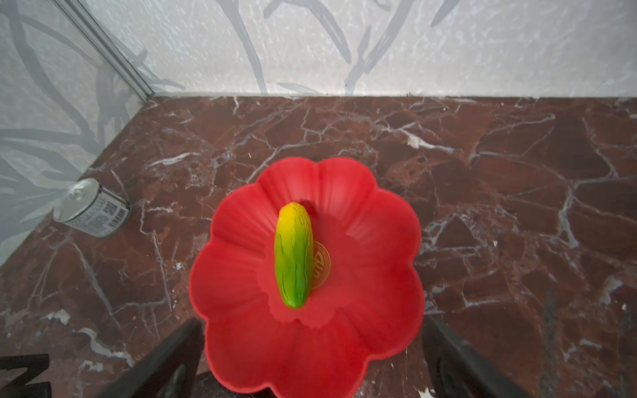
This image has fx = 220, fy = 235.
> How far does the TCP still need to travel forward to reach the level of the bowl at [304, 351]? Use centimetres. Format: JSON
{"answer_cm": 7.6}
